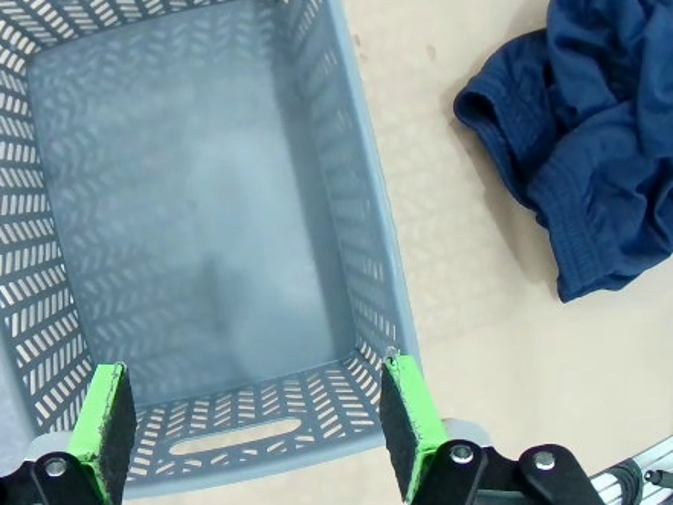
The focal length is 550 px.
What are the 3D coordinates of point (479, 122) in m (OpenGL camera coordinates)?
(0.104, 0.092, -0.382)

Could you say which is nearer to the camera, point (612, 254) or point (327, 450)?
point (327, 450)

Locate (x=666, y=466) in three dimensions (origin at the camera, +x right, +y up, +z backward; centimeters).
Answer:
(48.5, -31.3, -66.4)

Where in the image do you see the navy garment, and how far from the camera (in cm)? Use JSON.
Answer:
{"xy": [609, 150], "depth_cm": 36.2}

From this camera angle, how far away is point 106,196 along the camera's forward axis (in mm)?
370

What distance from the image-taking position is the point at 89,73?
357 millimetres

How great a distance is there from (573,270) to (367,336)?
6.19 inches

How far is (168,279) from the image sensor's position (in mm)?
384

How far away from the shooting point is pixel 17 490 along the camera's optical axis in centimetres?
8.7

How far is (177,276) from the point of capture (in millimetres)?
385

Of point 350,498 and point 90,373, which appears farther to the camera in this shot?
point 350,498

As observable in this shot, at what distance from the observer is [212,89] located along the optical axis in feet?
1.224

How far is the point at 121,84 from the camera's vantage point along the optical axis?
362mm

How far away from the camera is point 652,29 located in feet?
1.055

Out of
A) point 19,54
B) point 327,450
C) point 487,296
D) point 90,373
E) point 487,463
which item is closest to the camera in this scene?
point 487,463

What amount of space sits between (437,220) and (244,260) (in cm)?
14.7

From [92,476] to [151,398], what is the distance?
318 millimetres

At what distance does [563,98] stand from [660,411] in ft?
1.109
